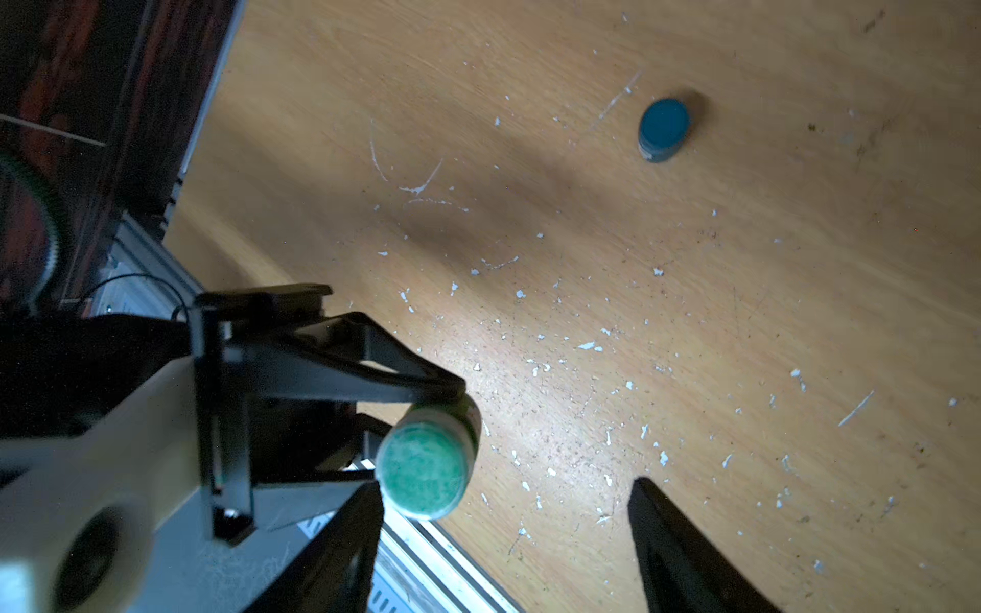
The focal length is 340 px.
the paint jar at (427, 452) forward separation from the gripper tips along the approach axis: 0.019 meters.
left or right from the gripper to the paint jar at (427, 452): Left.
